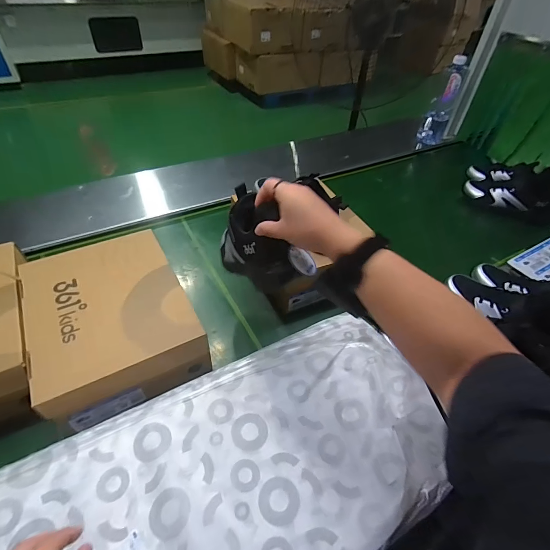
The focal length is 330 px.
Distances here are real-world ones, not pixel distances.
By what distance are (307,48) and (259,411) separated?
7.969 ft

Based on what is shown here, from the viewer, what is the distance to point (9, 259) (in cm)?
58.2

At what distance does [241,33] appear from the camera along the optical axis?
7.048 ft

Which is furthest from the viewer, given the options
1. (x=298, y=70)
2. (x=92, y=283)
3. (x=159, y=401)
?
(x=298, y=70)

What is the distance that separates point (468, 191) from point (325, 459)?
0.888 metres

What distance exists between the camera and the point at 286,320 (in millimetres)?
676

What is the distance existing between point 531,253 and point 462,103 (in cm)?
59.0

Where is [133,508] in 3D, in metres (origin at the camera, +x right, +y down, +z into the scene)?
(-0.163, 0.267, 0.383)

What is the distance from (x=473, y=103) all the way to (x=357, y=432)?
1.113 metres

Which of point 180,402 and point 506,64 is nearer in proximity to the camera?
point 180,402

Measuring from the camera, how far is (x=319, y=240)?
365 millimetres

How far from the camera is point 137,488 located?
1.298ft

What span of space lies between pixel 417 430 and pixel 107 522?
37.5cm

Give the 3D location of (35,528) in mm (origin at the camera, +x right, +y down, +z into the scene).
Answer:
(-262, 277, 365)

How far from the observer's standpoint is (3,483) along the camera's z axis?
395mm

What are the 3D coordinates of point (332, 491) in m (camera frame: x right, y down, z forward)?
(0.069, 0.262, 0.404)

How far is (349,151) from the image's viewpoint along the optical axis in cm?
163.9

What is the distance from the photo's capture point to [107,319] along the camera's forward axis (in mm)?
524

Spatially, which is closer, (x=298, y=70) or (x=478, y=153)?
(x=478, y=153)

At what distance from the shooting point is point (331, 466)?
0.424 metres

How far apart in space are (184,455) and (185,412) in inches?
2.18

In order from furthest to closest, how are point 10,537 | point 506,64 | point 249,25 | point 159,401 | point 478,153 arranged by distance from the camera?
1. point 249,25
2. point 478,153
3. point 506,64
4. point 159,401
5. point 10,537

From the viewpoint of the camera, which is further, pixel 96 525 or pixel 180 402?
pixel 180 402
